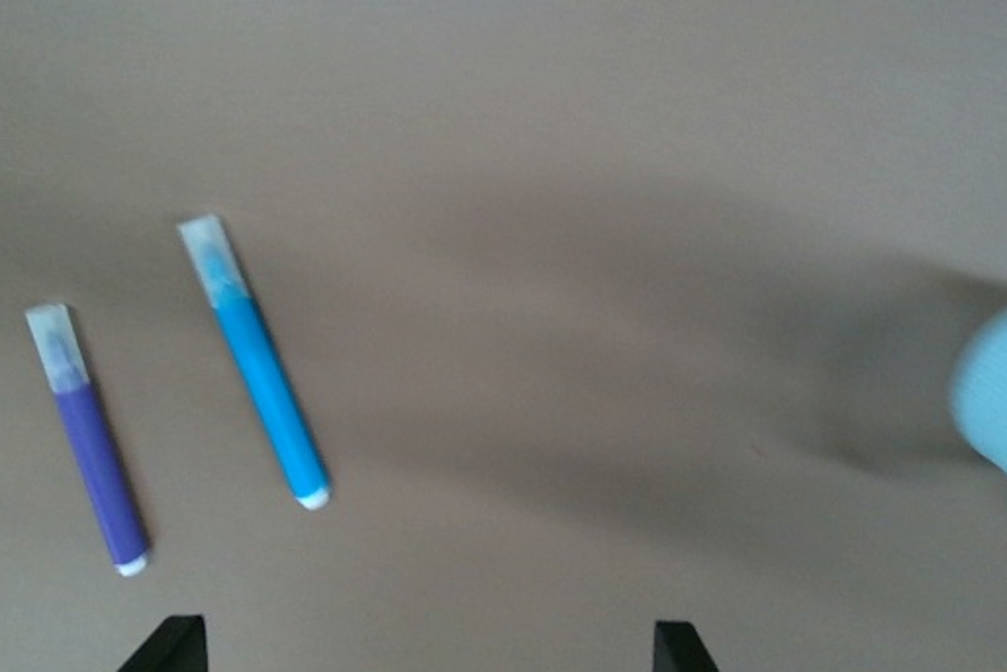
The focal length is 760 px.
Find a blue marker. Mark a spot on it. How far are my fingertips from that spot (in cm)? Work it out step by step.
Where the fingertips would meet: pixel (438, 639), depth ~ 16.4 cm
Blue marker: pixel (206, 243), depth ~ 30.0 cm
Forward = object depth - fingertip depth = 30.0 - 16.4 = 13.6 cm
Right of the fingertips ~ -10.1 cm
Down from the fingertips ~ -10.7 cm
Straight-line distance = sqrt(forward**2 + right**2 + down**2) = sqrt(13.6**2 + (-10.1)**2 + (-10.7)**2) = 20.0 cm
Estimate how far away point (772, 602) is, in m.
0.36
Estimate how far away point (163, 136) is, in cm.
28.9
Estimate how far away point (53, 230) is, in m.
0.30
